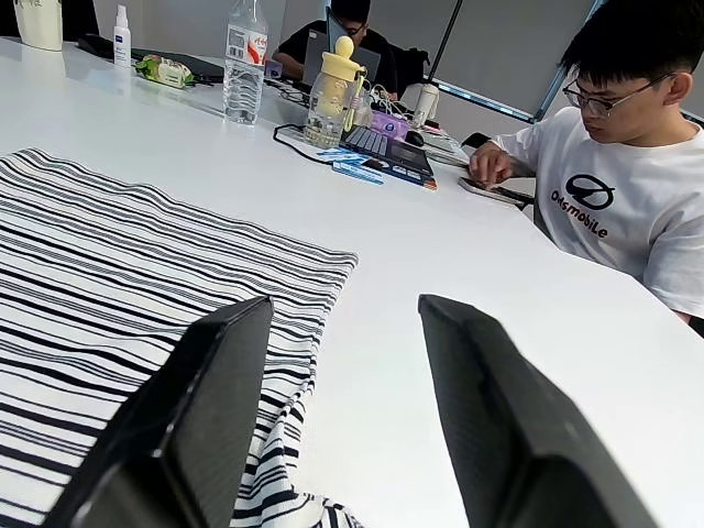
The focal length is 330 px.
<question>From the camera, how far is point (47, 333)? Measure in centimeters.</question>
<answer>roughly 17.4 cm</answer>
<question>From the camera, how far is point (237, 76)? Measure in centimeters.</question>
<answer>roughly 61.1 cm</answer>
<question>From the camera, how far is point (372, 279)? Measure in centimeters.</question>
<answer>roughly 31.2 cm</answer>
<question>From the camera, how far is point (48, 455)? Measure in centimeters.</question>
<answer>roughly 13.3 cm</answer>
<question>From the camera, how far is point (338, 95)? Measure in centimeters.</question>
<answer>roughly 65.4 cm</answer>
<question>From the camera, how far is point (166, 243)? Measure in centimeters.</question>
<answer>roughly 26.4 cm</answer>
